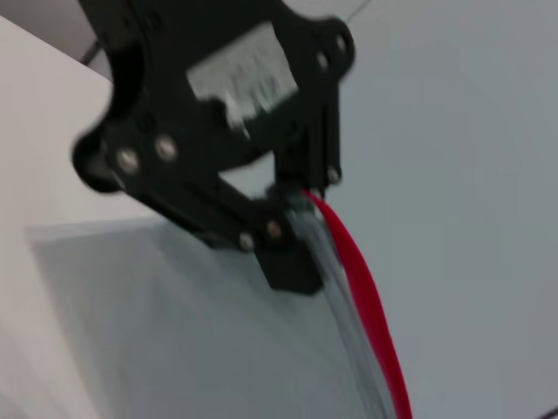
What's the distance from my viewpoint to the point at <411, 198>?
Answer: The point at <411, 198> has a depth from the camera of 42.1 cm.
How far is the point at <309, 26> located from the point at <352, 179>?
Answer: The distance from the point at <309, 26> to the point at <352, 179> is 31.9 cm.
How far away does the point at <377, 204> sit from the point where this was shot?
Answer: The range from the camera to the point at <377, 204> is 44.0 cm.
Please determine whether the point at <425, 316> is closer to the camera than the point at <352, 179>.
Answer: Yes
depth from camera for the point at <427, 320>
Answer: From where the picture was taken, the point at <427, 320> is about 38.1 cm away.
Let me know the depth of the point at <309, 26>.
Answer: In camera coordinates, the point at <309, 26> has a depth of 15.1 cm.
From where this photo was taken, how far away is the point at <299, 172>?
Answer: The camera is separated from the point at <299, 172> by 16.5 cm.
